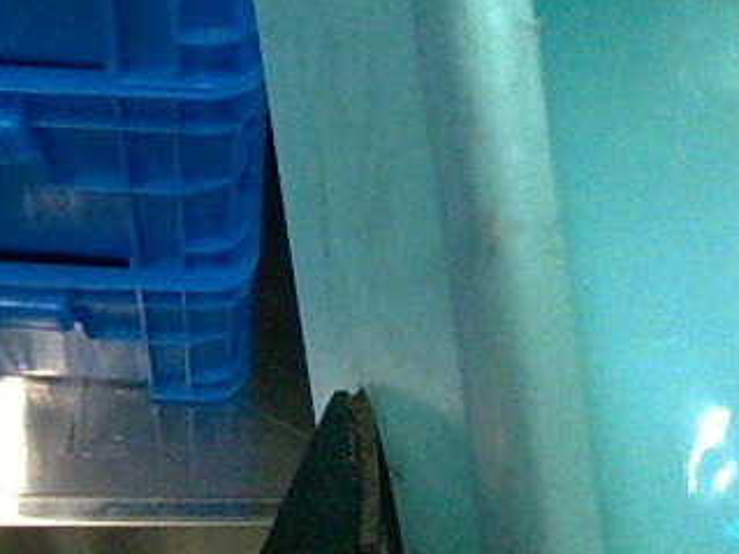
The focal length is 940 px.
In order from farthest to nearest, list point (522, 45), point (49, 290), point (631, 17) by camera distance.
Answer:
point (49, 290), point (631, 17), point (522, 45)

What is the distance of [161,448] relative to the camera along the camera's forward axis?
2.198 feet

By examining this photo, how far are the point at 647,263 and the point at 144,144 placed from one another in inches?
11.60

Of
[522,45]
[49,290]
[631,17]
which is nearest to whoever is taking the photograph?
[522,45]

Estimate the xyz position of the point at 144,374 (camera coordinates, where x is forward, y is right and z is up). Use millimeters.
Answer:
(652, -157, -68)

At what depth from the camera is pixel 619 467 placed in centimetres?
16.0

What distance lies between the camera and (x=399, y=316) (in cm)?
8.5

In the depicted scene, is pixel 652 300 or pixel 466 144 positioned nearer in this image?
pixel 466 144

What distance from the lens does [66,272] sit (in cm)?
51.6

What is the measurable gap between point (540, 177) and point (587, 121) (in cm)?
10.7

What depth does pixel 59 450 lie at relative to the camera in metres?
0.657

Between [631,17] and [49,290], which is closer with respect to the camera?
[631,17]

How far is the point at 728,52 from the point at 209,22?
0.834 ft

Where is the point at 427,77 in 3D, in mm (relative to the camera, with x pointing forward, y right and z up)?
(63, 4, 14)

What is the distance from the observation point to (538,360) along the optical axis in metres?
0.058

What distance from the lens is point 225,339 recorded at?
1.955ft

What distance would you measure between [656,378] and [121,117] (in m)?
0.288

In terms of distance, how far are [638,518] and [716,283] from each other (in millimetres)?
41

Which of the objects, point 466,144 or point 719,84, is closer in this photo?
point 466,144

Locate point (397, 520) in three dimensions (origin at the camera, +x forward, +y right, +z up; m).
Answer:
(0.088, 0.002, -0.022)

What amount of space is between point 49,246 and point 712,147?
40.8 cm

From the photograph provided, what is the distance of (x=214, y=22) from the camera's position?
375 mm

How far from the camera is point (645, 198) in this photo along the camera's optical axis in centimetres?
16.0
